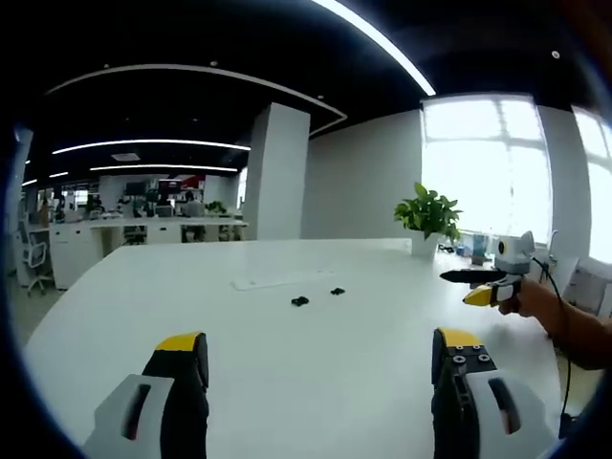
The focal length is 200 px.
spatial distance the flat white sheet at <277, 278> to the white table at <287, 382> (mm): 332
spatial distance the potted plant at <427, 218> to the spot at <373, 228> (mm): 2029
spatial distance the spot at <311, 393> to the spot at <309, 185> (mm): 4023
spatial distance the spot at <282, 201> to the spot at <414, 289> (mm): 2596
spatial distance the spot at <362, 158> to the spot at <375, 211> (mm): 884
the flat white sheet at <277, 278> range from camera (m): 0.49
